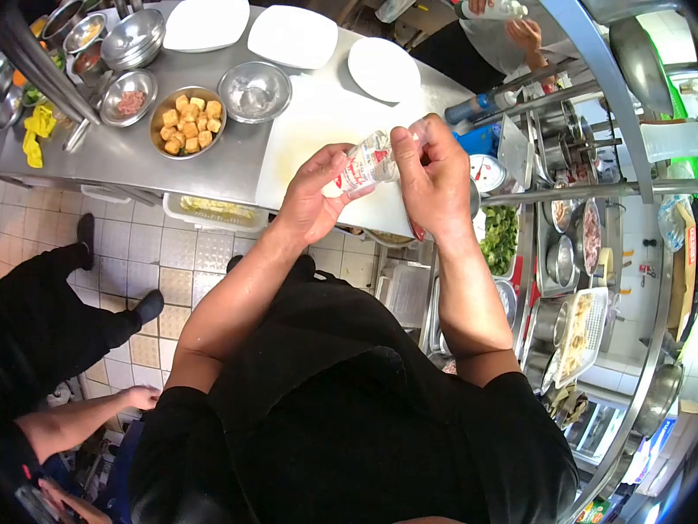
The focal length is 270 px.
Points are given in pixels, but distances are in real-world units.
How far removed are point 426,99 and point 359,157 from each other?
61.9 cm

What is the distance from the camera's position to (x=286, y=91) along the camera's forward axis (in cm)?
50.7

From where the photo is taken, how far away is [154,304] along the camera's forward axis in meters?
1.127

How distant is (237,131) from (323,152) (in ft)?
1.100

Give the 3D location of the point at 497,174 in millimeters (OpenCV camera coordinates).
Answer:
(437, -249, 670)

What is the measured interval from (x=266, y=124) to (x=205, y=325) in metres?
0.457

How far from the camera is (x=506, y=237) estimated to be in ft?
3.412

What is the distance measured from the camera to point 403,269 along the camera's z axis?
132.7 centimetres

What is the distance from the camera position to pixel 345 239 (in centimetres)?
157.1

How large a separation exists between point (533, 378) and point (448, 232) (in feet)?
2.263

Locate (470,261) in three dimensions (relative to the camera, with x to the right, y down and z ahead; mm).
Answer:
(139, 1, 287)

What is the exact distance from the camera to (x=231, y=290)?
0.343 meters

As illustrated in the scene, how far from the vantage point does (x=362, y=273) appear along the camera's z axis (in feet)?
5.183

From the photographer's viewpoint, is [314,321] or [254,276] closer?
[314,321]

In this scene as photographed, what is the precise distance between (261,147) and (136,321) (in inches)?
44.97

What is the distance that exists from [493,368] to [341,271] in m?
1.283

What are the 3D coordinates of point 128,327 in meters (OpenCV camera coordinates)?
(-1.087, 0.340, 0.969)

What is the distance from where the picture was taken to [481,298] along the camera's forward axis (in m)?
0.314

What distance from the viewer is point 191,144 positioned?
450mm
